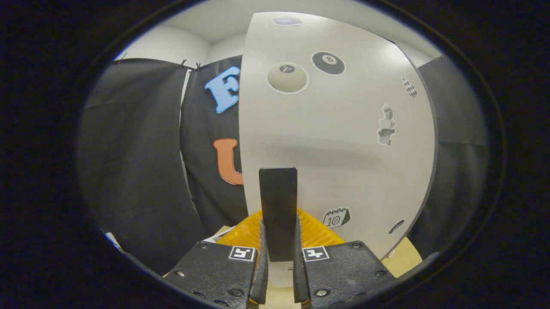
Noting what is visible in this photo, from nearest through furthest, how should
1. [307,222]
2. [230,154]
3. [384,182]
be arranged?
[307,222]
[384,182]
[230,154]

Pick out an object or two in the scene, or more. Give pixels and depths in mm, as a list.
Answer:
- shoe cabinet door (343, 150): 144 mm

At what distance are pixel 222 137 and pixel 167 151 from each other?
43.5cm

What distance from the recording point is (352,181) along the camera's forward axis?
0.151m

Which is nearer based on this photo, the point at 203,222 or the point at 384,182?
the point at 384,182

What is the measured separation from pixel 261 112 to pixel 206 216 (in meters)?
1.169

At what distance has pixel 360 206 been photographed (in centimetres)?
15.7

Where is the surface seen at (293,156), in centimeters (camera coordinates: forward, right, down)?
(14.1, 1.5, -0.5)

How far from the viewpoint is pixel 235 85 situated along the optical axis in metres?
0.837

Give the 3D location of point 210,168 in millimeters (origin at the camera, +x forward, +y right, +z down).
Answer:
(907, -484, 70)

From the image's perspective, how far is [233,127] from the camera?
85.7cm

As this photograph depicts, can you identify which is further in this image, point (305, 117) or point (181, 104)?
point (181, 104)

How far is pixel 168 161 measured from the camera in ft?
2.531

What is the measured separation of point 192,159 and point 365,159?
109.2cm

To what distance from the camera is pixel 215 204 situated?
936 millimetres

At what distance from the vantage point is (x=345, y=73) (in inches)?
5.00

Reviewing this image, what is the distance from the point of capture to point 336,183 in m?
0.150

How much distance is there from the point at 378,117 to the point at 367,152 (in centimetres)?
5.6
